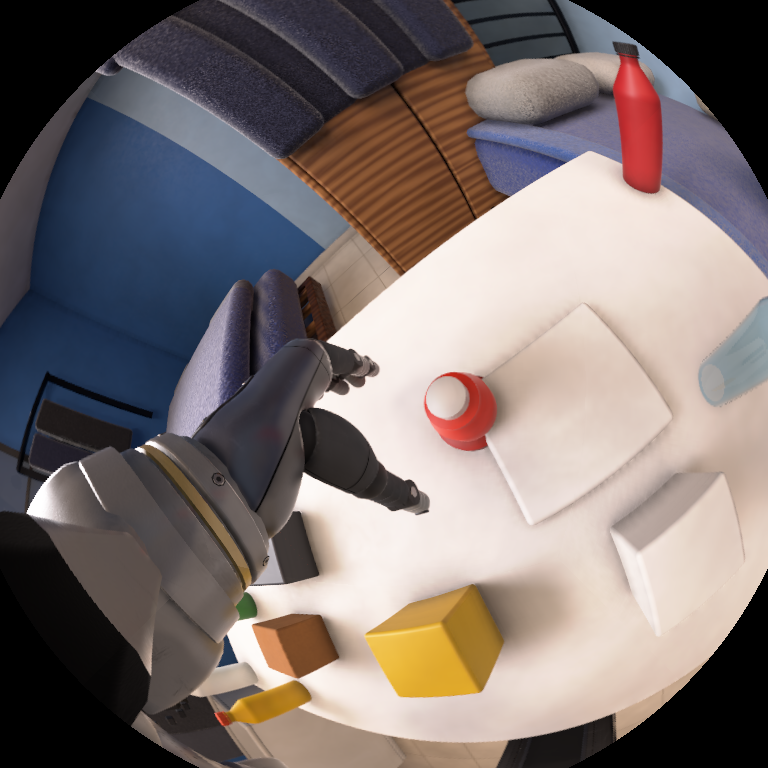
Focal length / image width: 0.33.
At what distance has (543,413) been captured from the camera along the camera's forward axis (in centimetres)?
18.4

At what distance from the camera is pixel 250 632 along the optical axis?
0.316 m

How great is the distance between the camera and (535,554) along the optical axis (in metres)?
0.159

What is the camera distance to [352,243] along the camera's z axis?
1.854 meters

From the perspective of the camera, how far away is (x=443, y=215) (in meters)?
0.820

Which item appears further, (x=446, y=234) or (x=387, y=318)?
(x=446, y=234)

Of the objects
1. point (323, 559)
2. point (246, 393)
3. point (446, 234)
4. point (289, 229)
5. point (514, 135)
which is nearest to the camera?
point (246, 393)

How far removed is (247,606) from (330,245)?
224.7 cm

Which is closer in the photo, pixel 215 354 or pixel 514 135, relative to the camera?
pixel 514 135

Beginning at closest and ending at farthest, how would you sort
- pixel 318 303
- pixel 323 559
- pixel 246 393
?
1. pixel 246 393
2. pixel 323 559
3. pixel 318 303

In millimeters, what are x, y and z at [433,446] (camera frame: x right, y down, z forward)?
(50, 63, 249)

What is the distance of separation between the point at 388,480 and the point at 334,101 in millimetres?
861

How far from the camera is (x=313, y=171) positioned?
22.07 inches

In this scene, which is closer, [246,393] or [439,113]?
[246,393]

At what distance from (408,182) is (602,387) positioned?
86.4 centimetres

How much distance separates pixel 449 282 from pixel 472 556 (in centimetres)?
30.5

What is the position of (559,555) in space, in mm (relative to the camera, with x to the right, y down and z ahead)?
(148, 145, 146)

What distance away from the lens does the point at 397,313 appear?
1.086 ft

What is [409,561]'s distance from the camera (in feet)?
0.723

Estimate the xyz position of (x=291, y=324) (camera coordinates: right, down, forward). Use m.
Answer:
(-0.438, -0.282, 1.142)

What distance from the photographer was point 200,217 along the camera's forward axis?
1258mm

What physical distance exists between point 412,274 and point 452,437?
24.3 cm

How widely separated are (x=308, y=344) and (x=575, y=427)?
20.4cm
